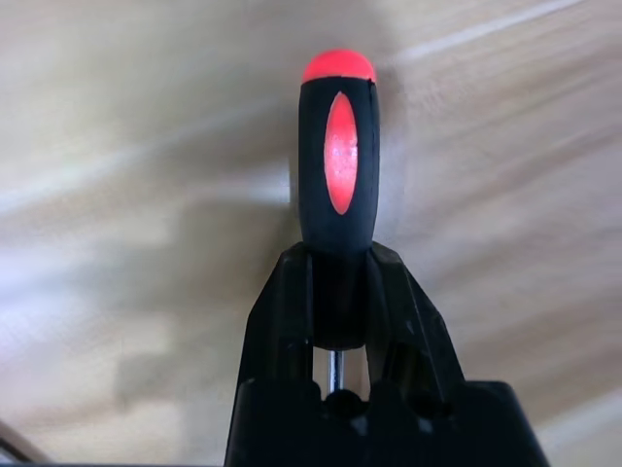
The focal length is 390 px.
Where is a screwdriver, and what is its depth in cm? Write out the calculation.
Position in the image: (336, 185)
Edge pixels: (300, 220), (374, 220)
Size in the image = 374 - 300 = 74 px
Physical size ≈ 2.0 cm
Depth = focal length × physical size / size in the image = 390 × 2.0 / 74 = 10.5 cm
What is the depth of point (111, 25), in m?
0.119
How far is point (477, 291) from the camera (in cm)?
12.9
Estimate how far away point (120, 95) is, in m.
0.120
